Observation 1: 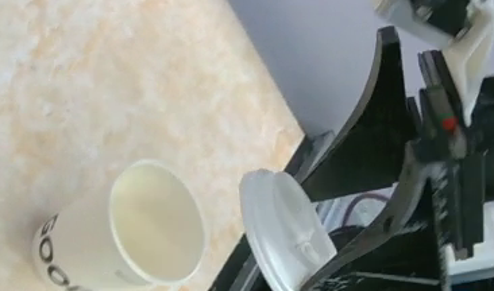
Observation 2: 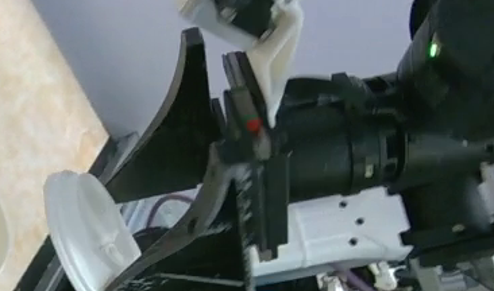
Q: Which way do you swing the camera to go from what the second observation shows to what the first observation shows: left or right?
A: left
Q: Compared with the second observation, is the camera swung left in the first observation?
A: yes
